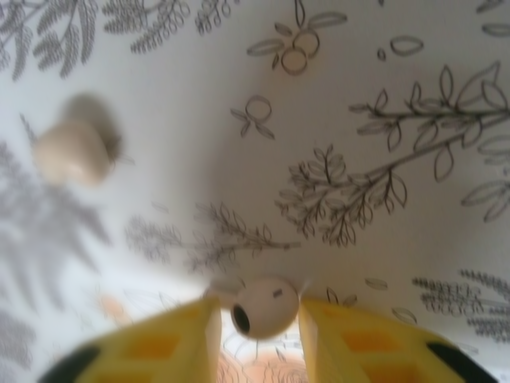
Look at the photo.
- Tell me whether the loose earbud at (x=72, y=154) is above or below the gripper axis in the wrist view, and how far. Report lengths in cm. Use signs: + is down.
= -4.8
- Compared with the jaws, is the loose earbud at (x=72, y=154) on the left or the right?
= left
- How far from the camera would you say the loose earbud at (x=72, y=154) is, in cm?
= 7.7
